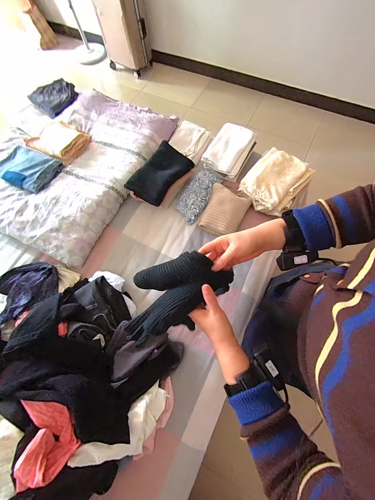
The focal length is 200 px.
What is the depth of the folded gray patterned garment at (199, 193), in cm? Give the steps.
Edges: (216, 172), (185, 221)
Physical size ≈ 28.3 cm
Size in the image = √((216 - 185)² + (221 - 172)²) = 58 px
Depth = focal length · physical size / size in the image = 200 · 28.3 / 58 = 97.6 cm
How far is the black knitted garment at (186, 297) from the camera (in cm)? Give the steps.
Edges: (126, 326), (232, 280)
Physical size ≈ 24.1 cm
Size in the image = √((232 - 126)² + (326 - 280)²) = 116 px
Depth = focal length · physical size / size in the image = 200 · 24.1 / 116 = 41.6 cm
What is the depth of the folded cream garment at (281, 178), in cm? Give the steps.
Edges: (295, 156), (255, 210)
Physical size ≈ 31.0 cm
Size in the image = √((295 - 255)² + (210 - 156)²) = 67 px
Depth = focal length · physical size / size in the image = 200 · 31.0 / 67 = 92.5 cm
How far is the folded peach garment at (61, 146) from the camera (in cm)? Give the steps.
Edges: (25, 138), (72, 161)
Physical size ≈ 27.4 cm
Size in the image = √((72 - 25)² + (161 - 138)²) = 52 px
Depth = focal length · physical size / size in the image = 200 · 27.4 / 52 = 105.4 cm
